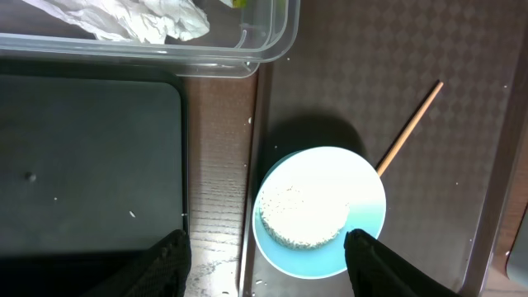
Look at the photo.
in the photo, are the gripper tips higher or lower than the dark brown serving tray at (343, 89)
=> lower
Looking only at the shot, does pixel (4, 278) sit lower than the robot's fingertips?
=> yes
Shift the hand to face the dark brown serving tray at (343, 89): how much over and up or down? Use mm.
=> 75 mm right, 10 mm up
